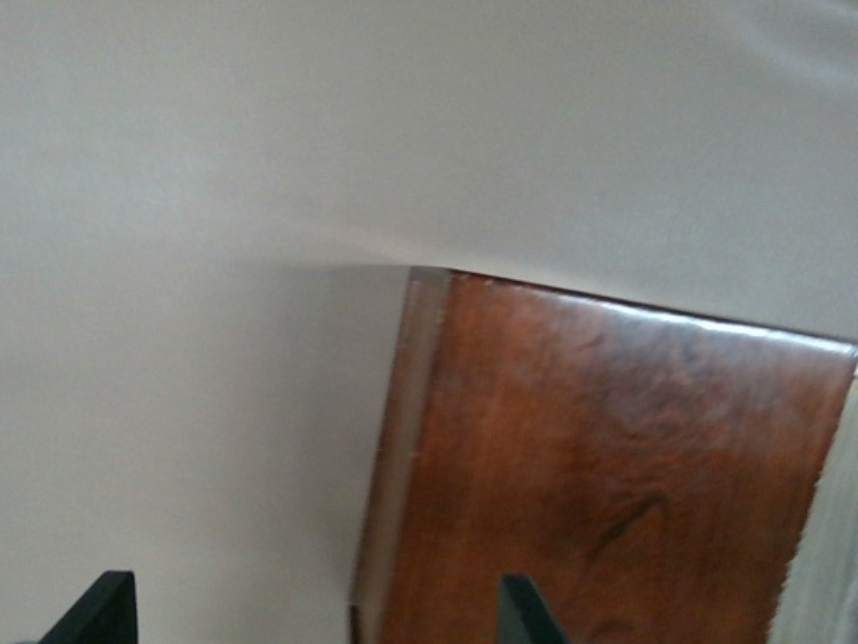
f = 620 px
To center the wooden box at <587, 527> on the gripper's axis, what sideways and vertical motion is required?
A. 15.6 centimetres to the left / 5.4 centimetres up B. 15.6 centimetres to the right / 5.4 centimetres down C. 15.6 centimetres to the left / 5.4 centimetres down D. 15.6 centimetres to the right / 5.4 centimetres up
B.
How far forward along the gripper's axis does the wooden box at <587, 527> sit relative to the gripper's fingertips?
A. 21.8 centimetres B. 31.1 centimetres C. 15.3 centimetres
A.
